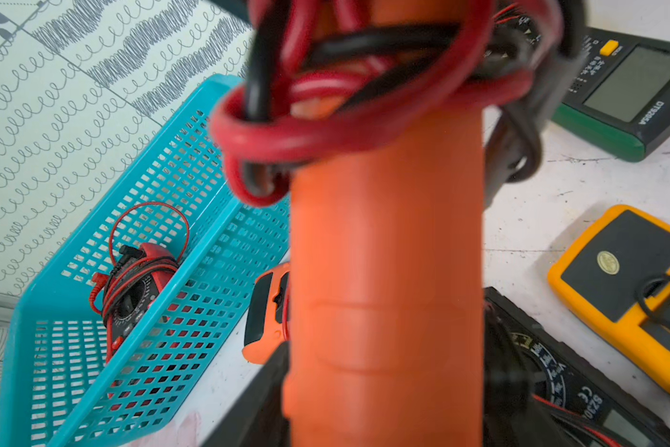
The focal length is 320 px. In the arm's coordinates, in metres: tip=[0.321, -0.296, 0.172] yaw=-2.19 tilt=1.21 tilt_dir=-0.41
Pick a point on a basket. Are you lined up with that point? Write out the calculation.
Basket: pixel (76, 407)
Spot straight below the gripper: (504, 411)
Error right in the image ≈ -0.279 m
Error up in the image ≈ 0.007 m
Image right, in the arm's axes = (cos(yaw), sin(yaw)) = (cos(-2.19), sin(-2.19)) = (-0.580, -0.814)
Image up, in the arm's axes = (-sin(yaw), cos(yaw)) = (0.814, -0.580)
Move = error right · image right + error up · image up = -0.279 · (-0.580, -0.814) + 0.007 · (0.814, -0.580) = (0.168, 0.223) m
New position = tip + move = (0.321, -0.296) + (0.168, 0.223) = (0.489, -0.073) m
Distance to move = √(0.168² + 0.223²) = 0.279 m
Lined up (within 0.02 m)? 0.279 ≥ 0.02, so no
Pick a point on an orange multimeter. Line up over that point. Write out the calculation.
Orange multimeter: pixel (267, 314)
Spot straight below the gripper: (504, 411)
Error right in the image ≈ -0.165 m
Error up in the image ≈ 0.066 m
Image right, in the arm's axes = (cos(yaw), sin(yaw)) = (cos(-2.19), sin(-2.19)) = (-0.580, -0.814)
Image up, in the arm's axes = (-sin(yaw), cos(yaw)) = (0.814, -0.580)
Move = error right · image right + error up · image up = -0.165 · (-0.580, -0.814) + 0.066 · (0.814, -0.580) = (0.149, 0.096) m
New position = tip + move = (0.321, -0.296) + (0.149, 0.096) = (0.470, -0.200) m
Distance to move = √(0.149² + 0.096²) = 0.177 m
Lined up before the move (within 0.02 m)? 0.177 ≥ 0.02, so no
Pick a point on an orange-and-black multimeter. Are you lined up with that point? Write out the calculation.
Orange-and-black multimeter: pixel (629, 248)
Spot straight below the gripper: (504, 411)
Error right in the image ≈ 0.092 m
Error up in the image ≈ 0.063 m
Image right, in the arm's axes = (cos(yaw), sin(yaw)) = (cos(-2.19), sin(-2.19)) = (-0.580, -0.814)
Image up, in the arm's axes = (-sin(yaw), cos(yaw)) = (0.814, -0.580)
Move = error right · image right + error up · image up = 0.092 · (-0.580, -0.814) + 0.063 · (0.814, -0.580) = (-0.002, -0.111) m
New position = tip + move = (0.321, -0.296) + (-0.002, -0.111) = (0.319, -0.407) m
Distance to move = √((-0.002)² + (-0.111)²) = 0.111 m
Lined up (within 0.02 m)? 0.111 ≥ 0.02, so no
